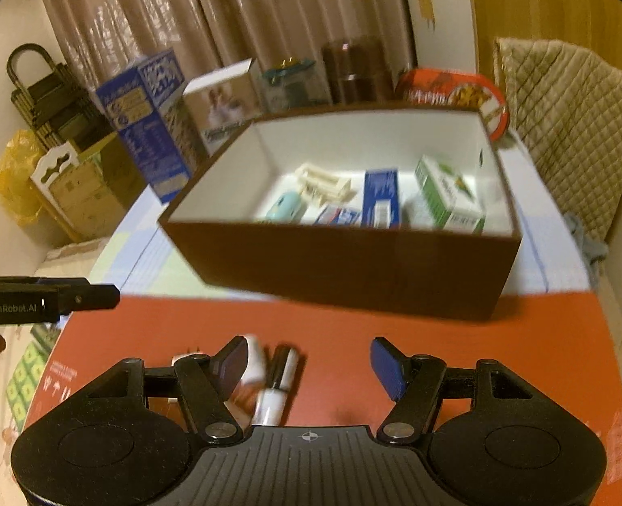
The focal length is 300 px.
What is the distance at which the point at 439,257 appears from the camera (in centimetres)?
21.1

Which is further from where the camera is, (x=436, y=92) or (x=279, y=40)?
(x=279, y=40)

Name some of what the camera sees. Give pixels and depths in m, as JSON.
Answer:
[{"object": "glossy white cylindrical marker", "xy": [276, 391], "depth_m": 0.245}]

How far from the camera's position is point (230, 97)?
1.589 ft

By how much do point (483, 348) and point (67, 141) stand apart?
71.85 inches

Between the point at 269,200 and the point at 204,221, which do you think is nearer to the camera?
the point at 204,221

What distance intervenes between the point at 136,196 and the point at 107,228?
19.9 centimetres

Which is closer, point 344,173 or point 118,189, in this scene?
point 344,173

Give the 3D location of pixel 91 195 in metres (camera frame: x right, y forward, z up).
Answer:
(-0.913, 1.013, 0.253)

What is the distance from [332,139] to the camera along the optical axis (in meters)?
0.431

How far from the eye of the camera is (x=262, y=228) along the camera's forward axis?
0.247 metres

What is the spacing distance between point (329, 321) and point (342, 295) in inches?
1.34

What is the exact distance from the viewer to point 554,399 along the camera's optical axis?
7.20 inches

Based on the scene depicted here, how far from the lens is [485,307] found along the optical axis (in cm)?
23.7

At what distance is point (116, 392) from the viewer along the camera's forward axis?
65mm

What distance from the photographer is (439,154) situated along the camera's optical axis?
39.0cm

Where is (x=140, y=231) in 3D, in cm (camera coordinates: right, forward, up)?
(-33.0, 52.2, 4.5)

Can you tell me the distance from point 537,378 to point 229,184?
43.9 centimetres
